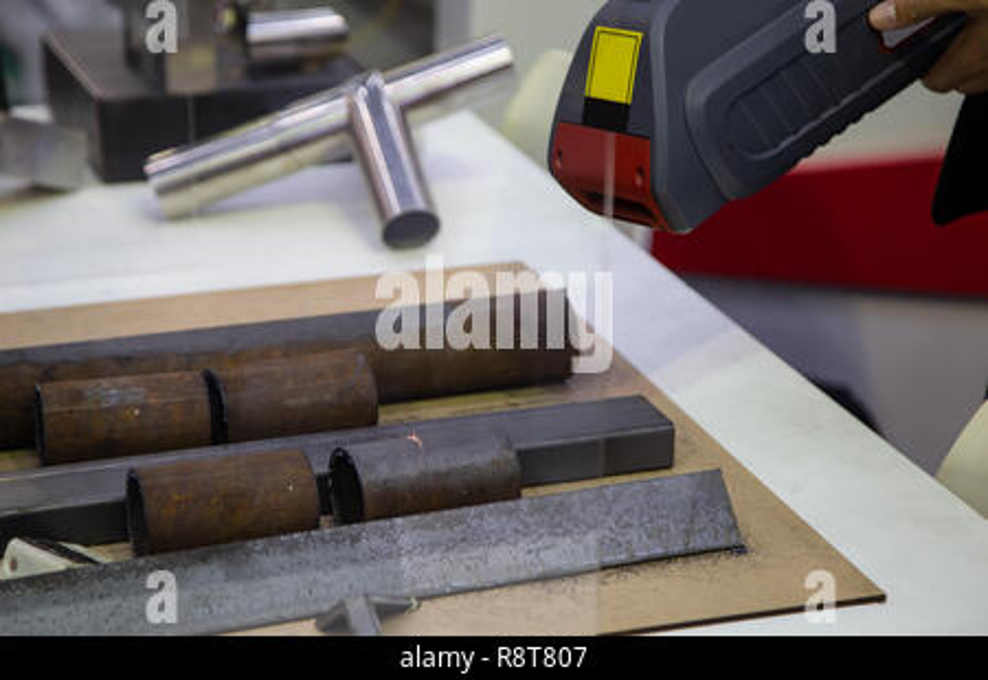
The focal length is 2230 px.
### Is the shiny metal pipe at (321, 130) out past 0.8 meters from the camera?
Yes.

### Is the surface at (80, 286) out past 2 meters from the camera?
No.

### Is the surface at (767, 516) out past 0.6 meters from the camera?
Yes.

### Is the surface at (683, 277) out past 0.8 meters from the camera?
Yes.

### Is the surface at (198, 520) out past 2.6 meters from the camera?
No.

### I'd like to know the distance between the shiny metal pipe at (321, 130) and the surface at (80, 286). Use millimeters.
Roughly 218 millimeters.

